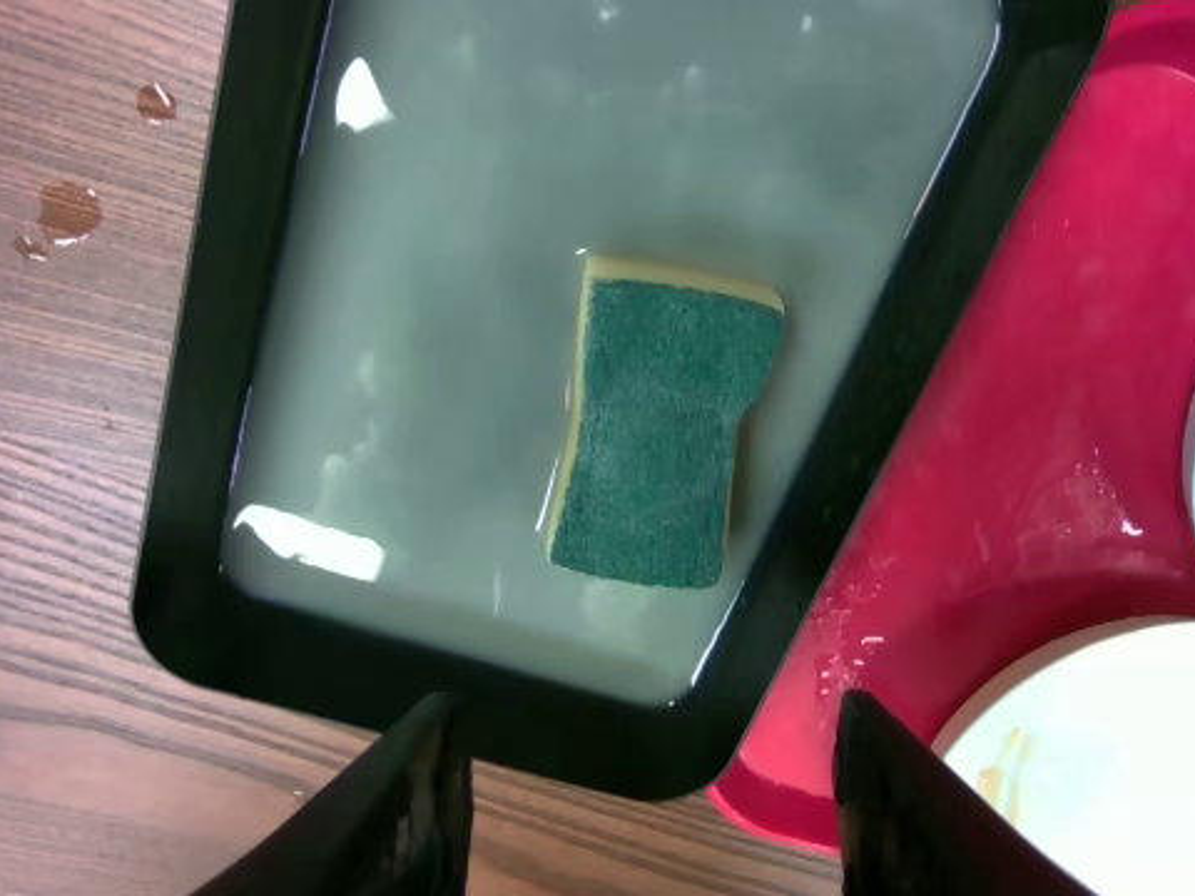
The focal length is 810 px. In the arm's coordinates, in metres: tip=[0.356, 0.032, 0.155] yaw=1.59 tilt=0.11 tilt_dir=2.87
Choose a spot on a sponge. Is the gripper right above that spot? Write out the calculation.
Sponge: pixel (678, 344)
Going straight down, the gripper lands at: (635, 400)
Gap right in the picture: about 0.011 m
Gap up in the picture: about 0.017 m
Picture right, in the arm's axes = (cos(yaw), sin(yaw)) = (cos(1.59), sin(1.59)) = (-0.019, 1.000)
Picture up, in the arm's axes = (-sin(yaw), cos(yaw)) = (-1.000, -0.019)
Move = gap right * picture right + gap up * picture up = 0.011 * (-0.019, 1.000) + 0.017 * (-1.000, -0.019) = (-0.017, 0.011) m
Goal = tip + move = (0.356, 0.032) + (-0.017, 0.011) = (0.339, 0.043) m
Distance to move = sqrt((-0.017)^2 + 0.011^2) = 0.02025 m
Lined up (within 0.02 m)? 0.02025 >= 0.02, so no
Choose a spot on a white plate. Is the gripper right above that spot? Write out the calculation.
White plate: pixel (1168, 747)
Going straight down, the gripper lands at: (635, 400)
Gap right in the picture: about 0.201 m
Gap up in the picture: about -0.144 m
Picture right, in the arm's axes = (cos(yaw), sin(yaw)) = (cos(1.59), sin(1.59)) = (-0.019, 1.000)
Picture up, in the arm's axes = (-sin(yaw), cos(yaw)) = (-1.000, -0.019)
Move = gap right * picture right + gap up * picture up = 0.201 * (-0.019, 1.000) + (-0.144) * (-1.000, -0.019) = (0.140, 0.204) m
Goal = tip + move = (0.356, 0.032) + (0.140, 0.204) = (0.496, 0.236) m
Distance to move = sqrt(0.140^2 + 0.204^2) = 0.247 m
Lined up (within 0.02 m)? 0.247 >= 0.02, so no
